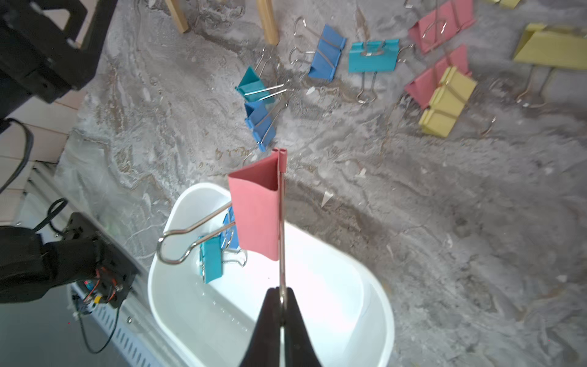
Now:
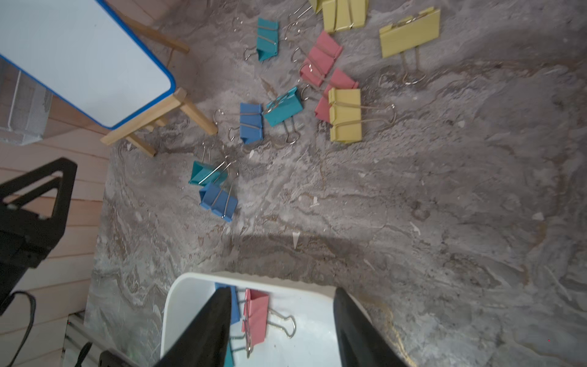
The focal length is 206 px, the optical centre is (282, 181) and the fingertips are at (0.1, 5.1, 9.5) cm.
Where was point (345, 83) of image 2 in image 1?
[461, 68]
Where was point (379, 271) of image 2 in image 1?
[397, 260]
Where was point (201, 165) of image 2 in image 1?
[256, 74]
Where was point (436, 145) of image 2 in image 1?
[512, 179]
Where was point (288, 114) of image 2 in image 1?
[374, 67]
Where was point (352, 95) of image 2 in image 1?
[466, 86]
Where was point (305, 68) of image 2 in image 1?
[424, 24]
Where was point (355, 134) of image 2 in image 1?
[444, 129]
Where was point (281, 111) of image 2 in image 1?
[371, 61]
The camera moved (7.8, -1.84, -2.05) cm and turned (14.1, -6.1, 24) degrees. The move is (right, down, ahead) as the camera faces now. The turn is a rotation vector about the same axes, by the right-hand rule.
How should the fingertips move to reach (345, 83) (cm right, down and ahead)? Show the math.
Same point in image 1: (461, 68)
Lens distortion: small
With the camera's turn undone = (461, 68) rotated by (-14.1, 6.1, -24) degrees = (423, 58)
Disparity in x = 423 - 345 = 78 px
Pixels from centre = 423 - 282 = 141 px
Depth = (focal length * move right - pixels from centre * move ahead) / disparity = (206 * 7.8 - 141 * (-2.05)) / 78 = (1606.8 - (-289.05)) / 78 = 1895.85 / 78 = 24.3 cm
Right of the camera ≈ 7.6 cm
Down from the camera ≈ -10.8 cm
Offset = (right, down, depth) - fingertips = (7.6, -10.8, 24.3) - (0.1, 5.1, 9.5) = (7.5, -15.9, 14.8) cm
If I closed now, would that point be between the fingertips? no
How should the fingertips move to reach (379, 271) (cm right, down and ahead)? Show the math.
Same point in image 1: (397, 260)
Lens distortion: small
With the camera's turn undone = (397, 260) rotated by (-14.1, 6.1, -24) degrees = (481, 260)
Disparity in x = 481 - 379 = 102 px
Pixels from centre = 481 - 282 = 199 px
Depth = (focal length * move right - pixels from centre * move ahead) / disparity = (206 * 7.8 - 199 * (-2.05)) / 102 = (1606.8 - (-407.95)) / 102 = 2014.75 / 102 = 19.8 cm
Right of the camera ≈ 9.5 cm
Down from the camera ≈ 8.1 cm
Offset = (right, down, depth) - fingertips = (9.5, 8.1, 19.8) - (0.1, 5.1, 9.5) = (9.4, 3.0, 10.3) cm
If I closed now, would that point be between the fingertips? no
